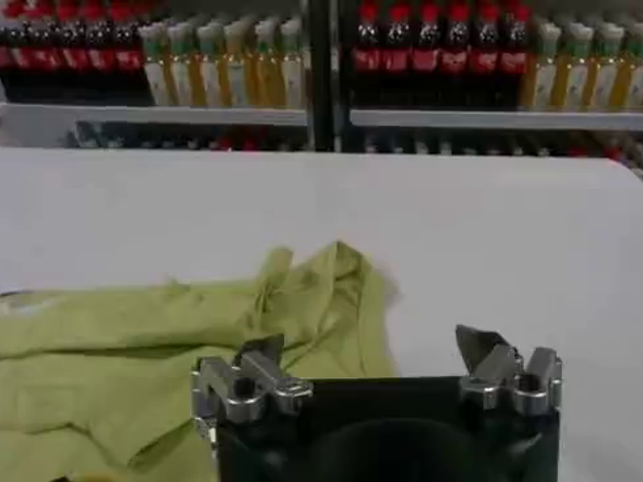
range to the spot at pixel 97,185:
60.0 centimeters
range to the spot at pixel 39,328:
34.9 centimeters
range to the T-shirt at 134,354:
33.1 centimeters
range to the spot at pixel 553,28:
98.9 centimeters
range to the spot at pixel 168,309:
36.5 centimeters
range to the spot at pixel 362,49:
106.5 centimeters
